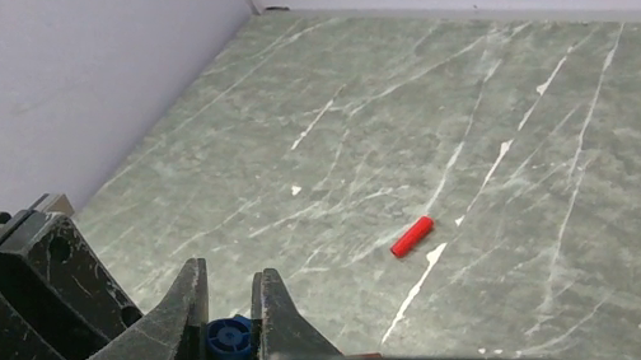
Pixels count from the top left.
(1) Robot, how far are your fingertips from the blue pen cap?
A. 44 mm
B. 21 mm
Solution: B
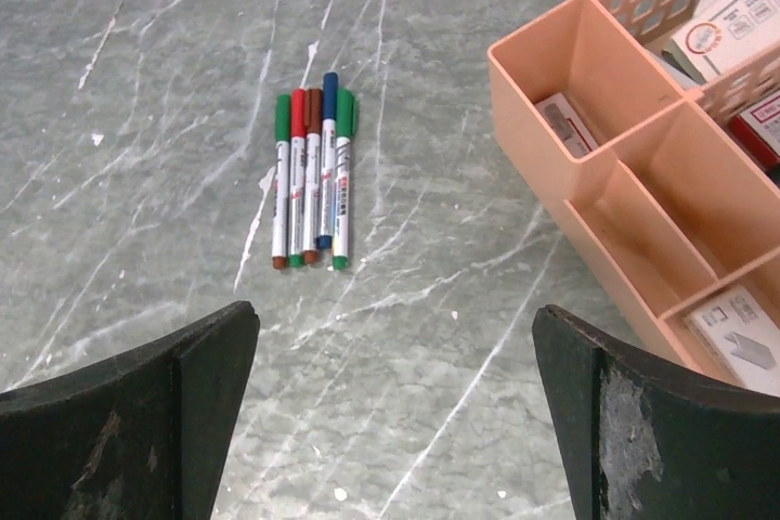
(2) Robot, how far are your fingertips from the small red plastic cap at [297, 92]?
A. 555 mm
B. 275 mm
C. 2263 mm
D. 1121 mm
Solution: B
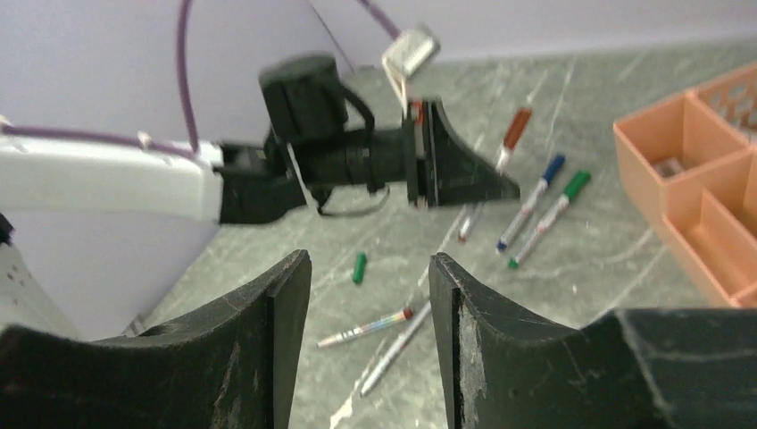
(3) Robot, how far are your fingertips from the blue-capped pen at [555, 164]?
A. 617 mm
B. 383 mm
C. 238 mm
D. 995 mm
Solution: B
